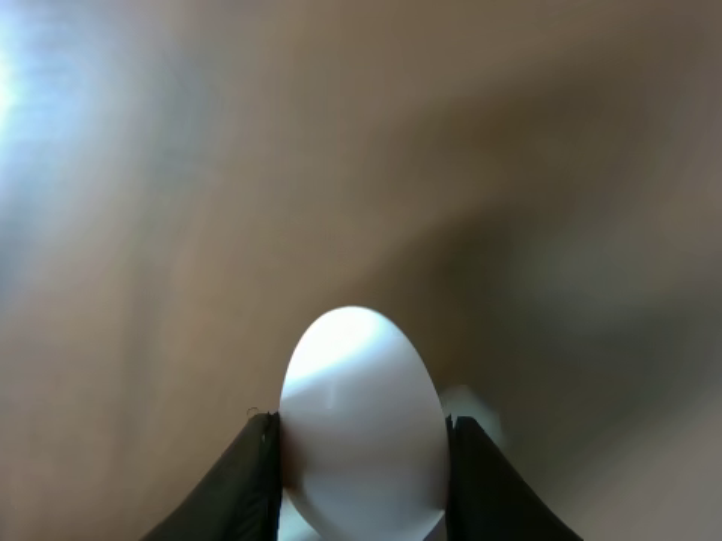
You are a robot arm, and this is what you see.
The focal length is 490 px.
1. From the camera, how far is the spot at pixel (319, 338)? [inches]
3.8 in
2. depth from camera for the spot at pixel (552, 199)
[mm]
214 mm
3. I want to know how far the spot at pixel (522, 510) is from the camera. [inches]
2.3 in
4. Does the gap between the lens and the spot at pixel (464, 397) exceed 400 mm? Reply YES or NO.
NO
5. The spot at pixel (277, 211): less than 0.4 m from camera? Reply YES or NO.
YES
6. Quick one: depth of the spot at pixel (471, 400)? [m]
0.234 m
